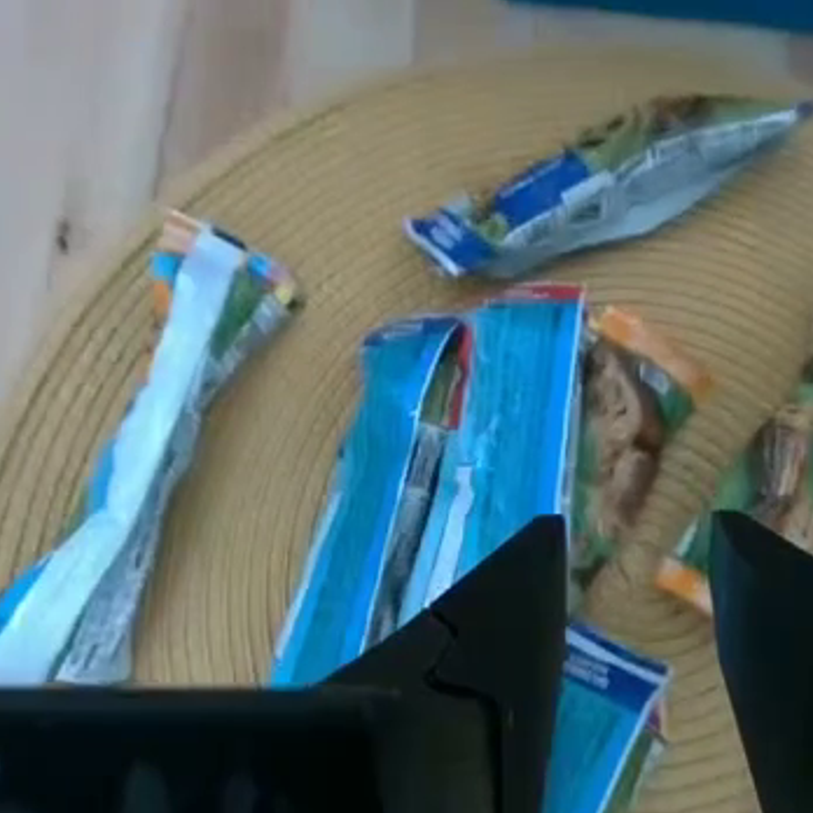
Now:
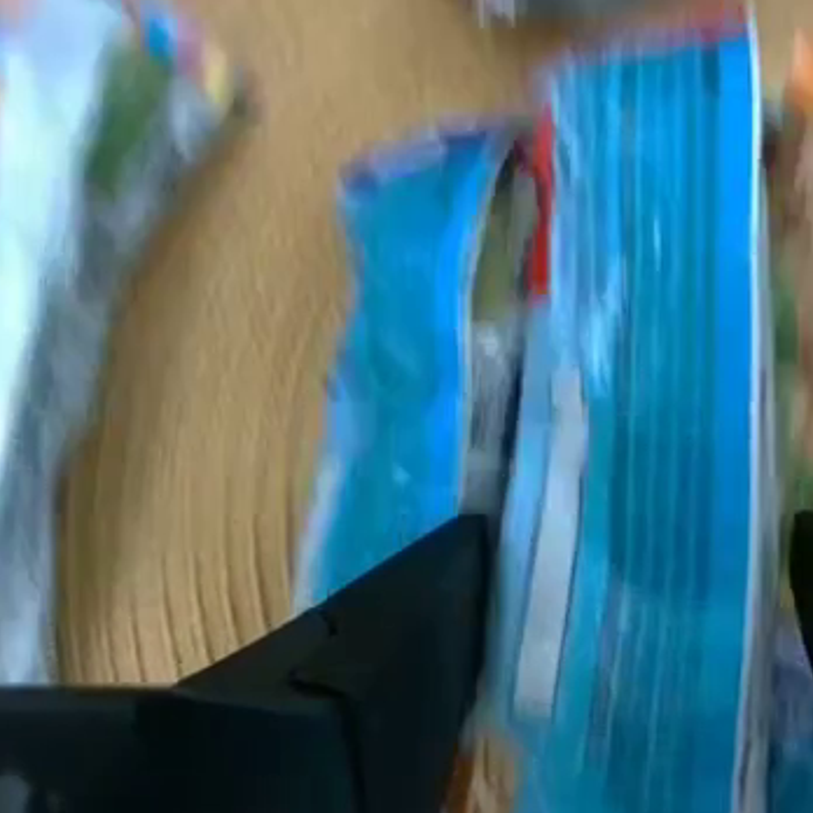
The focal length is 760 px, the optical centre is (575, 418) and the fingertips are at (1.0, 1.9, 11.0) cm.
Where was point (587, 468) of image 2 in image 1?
[469, 517]
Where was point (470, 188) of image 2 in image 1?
[431, 348]
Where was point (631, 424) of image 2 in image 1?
[494, 500]
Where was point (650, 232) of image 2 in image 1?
[516, 395]
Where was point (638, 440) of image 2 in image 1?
[497, 507]
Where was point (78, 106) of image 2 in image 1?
[212, 306]
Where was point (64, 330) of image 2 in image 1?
[182, 429]
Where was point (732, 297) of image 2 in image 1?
[553, 437]
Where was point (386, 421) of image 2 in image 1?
[366, 478]
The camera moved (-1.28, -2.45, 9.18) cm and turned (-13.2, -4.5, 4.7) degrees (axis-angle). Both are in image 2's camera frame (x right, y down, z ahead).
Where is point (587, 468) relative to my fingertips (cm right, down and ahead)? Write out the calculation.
Same point in image 1: (469, 517)
Lens distortion: small
Without the rotation = (469, 517) rotated by (13.2, 4.5, -4.7) degrees = (531, 347)
Disparity in y = 347 - 468 = -121 px
Pixels from centre = 347 - 418 = -71 px
Depth = (focal length · move down - pixels from centre · move ahead) / disparity = (760 · (-2.45) - (-71) · 9.18) / (-121) = (-1862 - (-651.78)) / (-121) = -1210.22 / (-121) = 10.0 cm
Right of the camera = (x - centre x) · depth / focal length = (587 - 575) · 10.0 / 760 = 0.2 cm
Down from the camera = (y - centre y) · depth / focal length = (468 - 418) · 10.0 / 760 = 0.7 cm
Offset = (right, down, depth) - fingertips = (0.2, 0.7, 10.0) - (1.0, 1.9, 11.0) = (-0.8, -1.2, -1.0) cm
Is that point where the fingertips would close? maybe
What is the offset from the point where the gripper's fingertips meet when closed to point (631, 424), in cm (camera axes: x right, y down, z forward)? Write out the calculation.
Same point in image 1: (494, 500)
Lens distortion: small
Without the rotation = (494, 500) rotated by (13.2, 4.5, -4.7) degrees = (554, 328)
Disparity in y = 328 - 424 = -96 px
Pixels from centre = 328 - 418 = -90 px
Depth = (focal length · move down - pixels from centre · move ahead) / disparity = (760 · (-2.45) - (-90) · 9.18) / (-96) = (-1862 - (-826.2)) / (-96) = -1035.8 / (-96) = 10.8 cm
Right of the camera = (x - centre x) · depth / focal length = (631 - 575) · 10.8 / 760 = 0.8 cm
Down from the camera = (y - centre y) · depth / focal length = (424 - 418) · 10.8 / 760 = 0.1 cm
Offset = (right, down, depth) - fingertips = (0.8, 0.1, 10.8) - (1.0, 1.9, 11.0) = (-0.2, -1.8, -0.2) cm
Is that point where the fingertips would close? no
